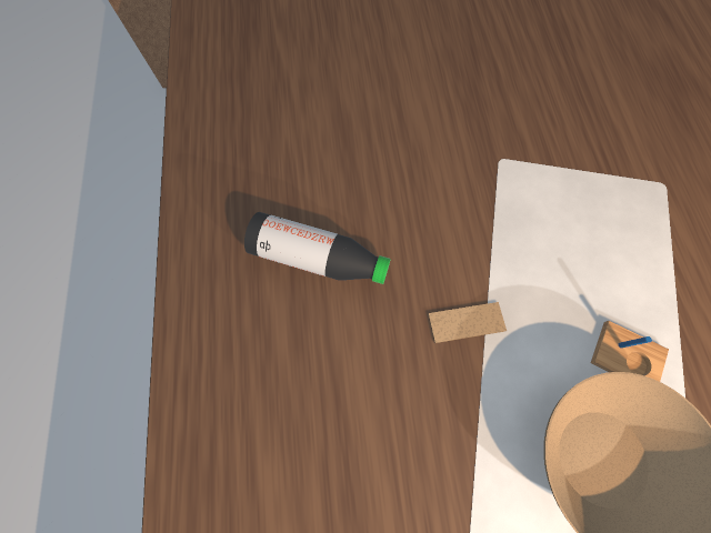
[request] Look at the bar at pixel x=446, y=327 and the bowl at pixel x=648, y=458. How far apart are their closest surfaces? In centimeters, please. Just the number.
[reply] 8.4
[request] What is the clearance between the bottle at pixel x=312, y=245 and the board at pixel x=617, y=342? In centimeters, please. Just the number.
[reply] 24.1
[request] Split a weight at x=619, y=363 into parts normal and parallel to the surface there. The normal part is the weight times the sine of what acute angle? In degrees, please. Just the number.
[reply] 90
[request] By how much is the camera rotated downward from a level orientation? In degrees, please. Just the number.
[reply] 71
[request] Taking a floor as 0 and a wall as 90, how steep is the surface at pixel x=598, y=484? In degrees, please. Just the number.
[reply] 0
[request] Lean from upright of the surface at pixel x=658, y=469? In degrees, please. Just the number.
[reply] 45
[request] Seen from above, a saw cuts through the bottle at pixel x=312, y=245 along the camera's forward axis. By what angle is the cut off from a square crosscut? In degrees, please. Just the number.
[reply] 17
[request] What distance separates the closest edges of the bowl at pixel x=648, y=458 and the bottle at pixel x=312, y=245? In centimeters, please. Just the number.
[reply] 20.2
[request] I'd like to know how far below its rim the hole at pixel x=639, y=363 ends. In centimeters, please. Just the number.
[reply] 0.8
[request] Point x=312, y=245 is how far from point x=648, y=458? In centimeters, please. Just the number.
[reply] 40.2
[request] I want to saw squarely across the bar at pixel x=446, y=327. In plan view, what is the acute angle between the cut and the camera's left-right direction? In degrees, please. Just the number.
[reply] 82
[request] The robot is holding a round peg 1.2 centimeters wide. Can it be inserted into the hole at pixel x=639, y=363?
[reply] Yes.
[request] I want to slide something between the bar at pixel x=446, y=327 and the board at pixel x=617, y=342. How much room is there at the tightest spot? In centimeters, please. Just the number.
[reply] 9.4
